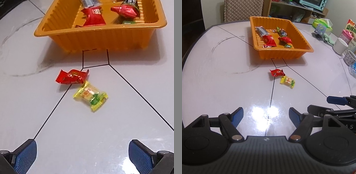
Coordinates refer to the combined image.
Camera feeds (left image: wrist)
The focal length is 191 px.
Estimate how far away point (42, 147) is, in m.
0.255
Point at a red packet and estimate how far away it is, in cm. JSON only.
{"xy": [72, 76], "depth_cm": 28.8}
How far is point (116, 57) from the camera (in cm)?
32.2
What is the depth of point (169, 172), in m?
0.072
